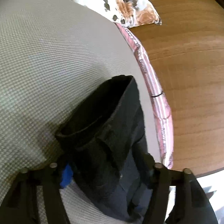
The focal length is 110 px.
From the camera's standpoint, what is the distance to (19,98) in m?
0.065

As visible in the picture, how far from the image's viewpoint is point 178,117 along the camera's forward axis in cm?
67.8

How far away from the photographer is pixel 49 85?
9.6cm

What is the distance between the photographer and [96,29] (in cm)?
20.8

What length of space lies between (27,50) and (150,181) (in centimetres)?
16.5

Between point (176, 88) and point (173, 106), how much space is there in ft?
0.441

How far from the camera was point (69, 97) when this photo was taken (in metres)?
0.117

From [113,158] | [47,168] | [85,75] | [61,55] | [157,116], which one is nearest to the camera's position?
[47,168]

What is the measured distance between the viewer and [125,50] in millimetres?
370

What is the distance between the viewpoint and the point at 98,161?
77mm

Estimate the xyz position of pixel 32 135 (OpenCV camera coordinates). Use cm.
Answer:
(-6.9, 2.0, 7.2)

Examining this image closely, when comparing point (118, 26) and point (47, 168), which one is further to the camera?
point (118, 26)

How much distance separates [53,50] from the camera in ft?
0.335

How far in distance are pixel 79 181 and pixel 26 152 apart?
0.190ft

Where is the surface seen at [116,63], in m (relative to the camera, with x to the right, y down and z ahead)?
(0.012, -0.128, 0.259)

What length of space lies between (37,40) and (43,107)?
8.6cm

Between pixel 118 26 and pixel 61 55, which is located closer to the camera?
pixel 61 55
